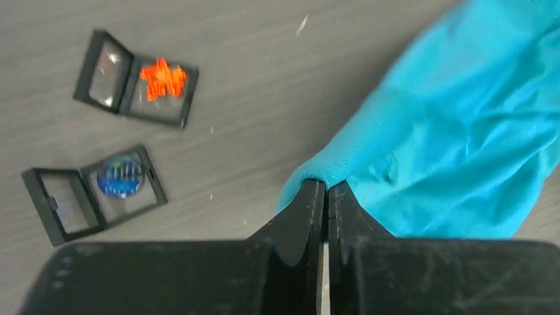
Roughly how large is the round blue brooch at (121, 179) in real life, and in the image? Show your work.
Real size ≈ 4.5 cm
Endpoints: (121, 154), (121, 198)
Size in the image = 198 − 154 = 44 px
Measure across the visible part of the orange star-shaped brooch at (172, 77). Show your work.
Real size ≈ 4.2 cm
Endpoints: (146, 81), (187, 75)
Size in the image = √((187 − 146)² + (81 − 75)²) = 41 px
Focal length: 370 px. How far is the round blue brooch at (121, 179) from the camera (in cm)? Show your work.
Distance = focal length × real size ÷ size in the image = 370 × 4.5 ÷ 44 = 37.8 cm
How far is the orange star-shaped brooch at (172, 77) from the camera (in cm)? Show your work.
Distance = focal length × real size ÷ size in the image = 370 × 4.2 ÷ 41 = 37.9 cm
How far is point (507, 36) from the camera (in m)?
0.42
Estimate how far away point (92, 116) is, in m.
0.39
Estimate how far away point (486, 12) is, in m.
0.42
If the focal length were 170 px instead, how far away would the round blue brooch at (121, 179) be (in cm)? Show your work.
Distance = focal length × real size ÷ size in the image = 170 × 4.5 ÷ 44 = 17.4 cm
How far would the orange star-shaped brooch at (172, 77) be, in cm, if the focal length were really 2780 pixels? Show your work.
Distance = focal length × real size ÷ size in the image = 2780 × 4.2 ÷ 41 = 284.8 cm
